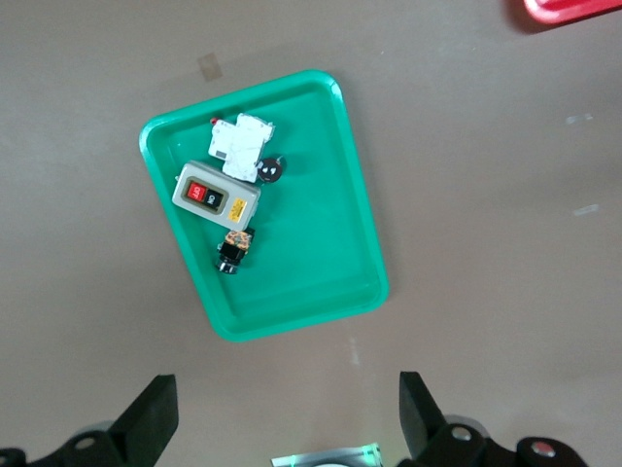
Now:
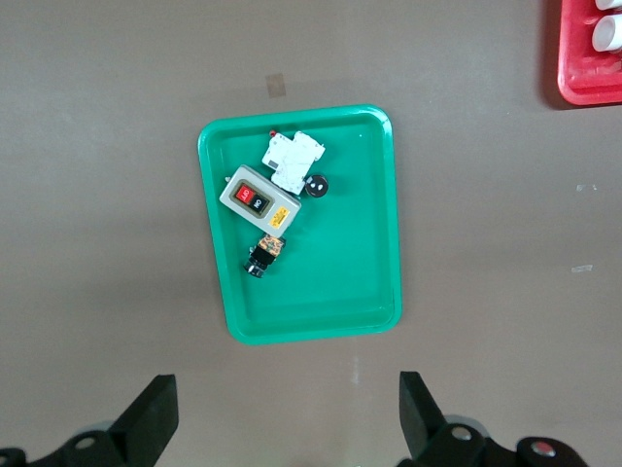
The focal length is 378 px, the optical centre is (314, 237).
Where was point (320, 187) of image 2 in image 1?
[273, 171]
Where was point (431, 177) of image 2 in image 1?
[398, 137]
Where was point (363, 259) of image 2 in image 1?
[340, 237]
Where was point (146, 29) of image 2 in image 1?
[60, 31]
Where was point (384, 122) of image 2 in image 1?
[331, 86]
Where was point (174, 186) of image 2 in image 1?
[130, 193]
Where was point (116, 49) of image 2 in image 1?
[35, 59]
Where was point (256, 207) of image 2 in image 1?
[210, 204]
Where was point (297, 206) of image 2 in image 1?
[255, 195]
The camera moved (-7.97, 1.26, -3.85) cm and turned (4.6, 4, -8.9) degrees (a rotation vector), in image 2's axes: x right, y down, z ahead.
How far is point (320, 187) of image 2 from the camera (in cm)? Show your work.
Same point in image 1: (273, 171)
Lens distortion: small
Corrected for the turn = (273, 171) rotated by (-4.6, -4, 8.9) degrees = (255, 194)
Disparity in x = 255 − 320 = -65 px
Pixels from centre = 255 − 314 = -59 px
Depth = (focal length × move right − pixels from centre × move ahead) / disparity = (378 × (-7.97) − (-59) × (-3.85)) / (-65) = (-3012.66 − 227.15) / (-65) = -3239.81 / (-65) = 49.8 cm
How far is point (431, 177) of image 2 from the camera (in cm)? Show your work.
Same point in image 1: (398, 137)
Lens distortion: small
Corrected for the turn = (398, 137) rotated by (-4.6, -4, 8.9) degrees = (381, 182)
Disparity in x = 381 − 431 = -50 px
Pixels from centre = 381 − 314 = 67 px
Depth = (focal length × move right − pixels from centre × move ahead) / disparity = (378 × (-7.97) − 67 × (-3.85)) / (-50) = (-3012.66 − (-257.95)) / (-50) = -2754.71 / (-50) = 55.1 cm
